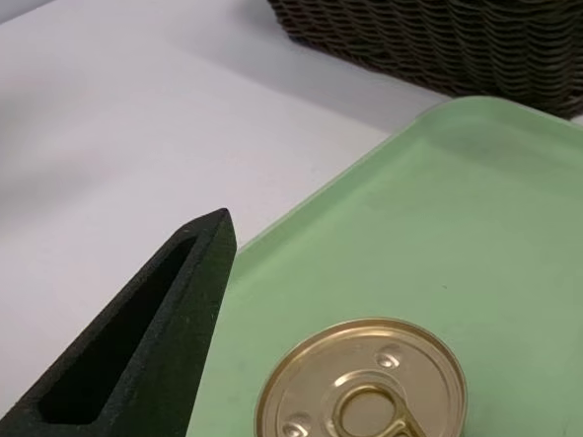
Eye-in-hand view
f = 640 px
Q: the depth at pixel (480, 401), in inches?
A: 8.8 inches.
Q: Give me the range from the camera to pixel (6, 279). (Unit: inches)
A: 13.8 inches.
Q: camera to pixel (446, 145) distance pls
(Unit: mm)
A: 339 millimetres.
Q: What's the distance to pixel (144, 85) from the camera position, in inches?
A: 18.7 inches.
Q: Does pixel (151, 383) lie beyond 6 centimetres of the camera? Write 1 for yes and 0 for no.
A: 1
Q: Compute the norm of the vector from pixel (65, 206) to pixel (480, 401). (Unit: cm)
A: 26.1 centimetres.
